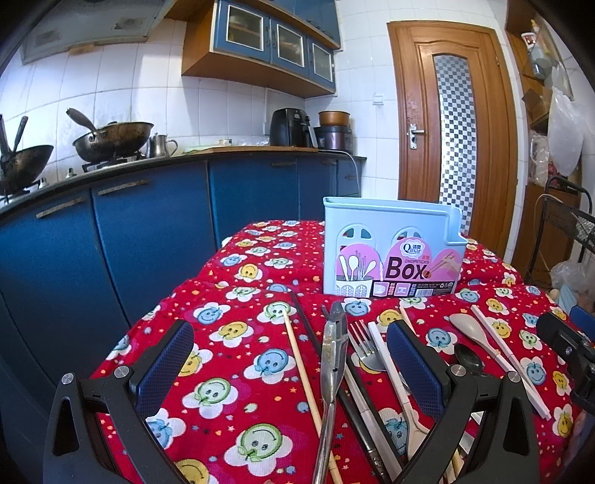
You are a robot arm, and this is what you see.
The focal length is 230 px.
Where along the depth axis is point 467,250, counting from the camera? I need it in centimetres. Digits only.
37.9

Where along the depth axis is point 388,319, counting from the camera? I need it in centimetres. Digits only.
21.8

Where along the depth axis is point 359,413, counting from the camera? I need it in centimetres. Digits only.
12.5

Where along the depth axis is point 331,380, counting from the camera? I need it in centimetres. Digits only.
14.4

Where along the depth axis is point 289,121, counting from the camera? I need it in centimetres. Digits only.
116.6

